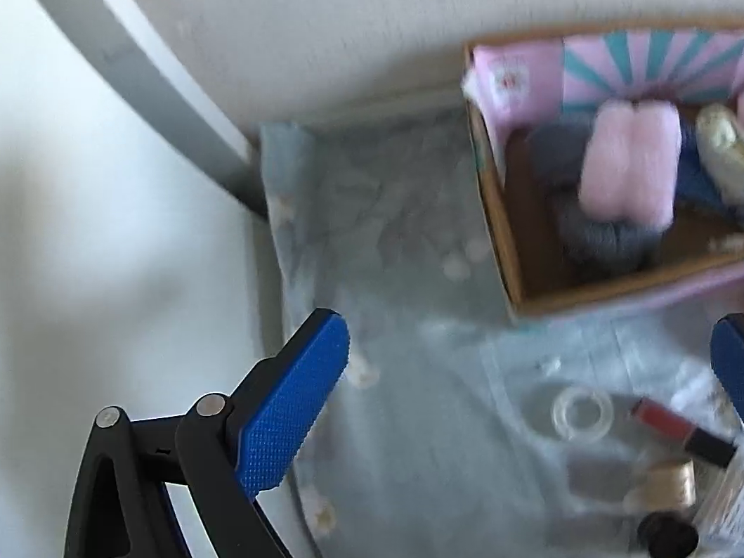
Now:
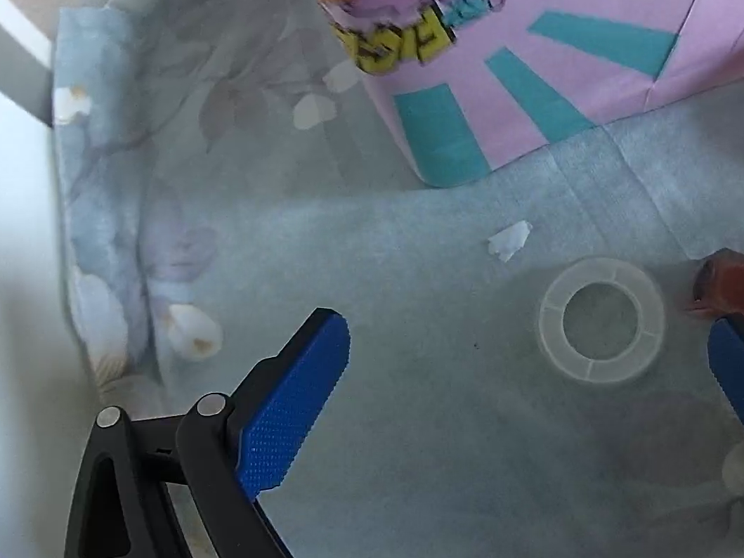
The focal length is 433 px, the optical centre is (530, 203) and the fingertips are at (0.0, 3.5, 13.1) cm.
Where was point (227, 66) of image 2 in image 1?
[396, 211]
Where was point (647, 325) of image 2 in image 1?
[604, 418]
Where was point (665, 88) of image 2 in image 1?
[653, 305]
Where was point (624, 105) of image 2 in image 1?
[626, 311]
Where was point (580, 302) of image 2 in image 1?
[576, 402]
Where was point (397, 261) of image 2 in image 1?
[492, 363]
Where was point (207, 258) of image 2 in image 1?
[376, 331]
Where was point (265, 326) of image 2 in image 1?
[410, 378]
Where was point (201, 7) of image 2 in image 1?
[373, 149]
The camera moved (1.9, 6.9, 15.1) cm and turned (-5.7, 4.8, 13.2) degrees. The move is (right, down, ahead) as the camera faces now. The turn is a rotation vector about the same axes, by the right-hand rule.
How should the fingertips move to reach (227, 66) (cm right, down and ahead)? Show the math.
Match in image 1: (396, 211)
Lens distortion: too large to triangulate
Estimated depth ≈ 17.0 cm
Right of the camera ≈ -15.2 cm
Down from the camera ≈ -6.9 cm
From the fingertips = (right, down, depth) − fingertips = (-15.2, -6.9, 17.0) − (0.0, 3.5, 13.1) = (-15.2, -10.4, 3.9) cm
Would closing now pinch that exact spot? no
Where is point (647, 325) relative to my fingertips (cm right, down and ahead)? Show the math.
Match in image 1: (604, 418)
Lens distortion: too large to triangulate
Estimated depth ≈ 14.0 cm
Right of the camera ≈ 4.0 cm
Down from the camera ≈ 4.2 cm
From the fingertips = (right, down, depth) − fingertips = (4.0, 4.2, 14.0) − (0.0, 3.5, 13.1) = (4.0, 0.7, 0.9) cm
Would closing now pinch that exact spot? maybe
